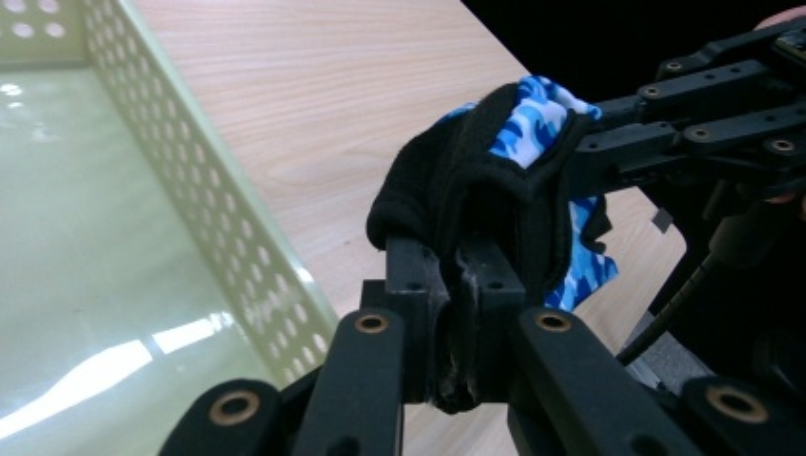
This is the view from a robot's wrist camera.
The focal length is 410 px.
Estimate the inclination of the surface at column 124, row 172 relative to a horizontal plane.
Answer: 1°
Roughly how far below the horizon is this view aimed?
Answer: 47°
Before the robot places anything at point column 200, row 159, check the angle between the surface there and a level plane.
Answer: 87°
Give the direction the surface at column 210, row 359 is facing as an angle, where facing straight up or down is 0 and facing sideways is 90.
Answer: 0°
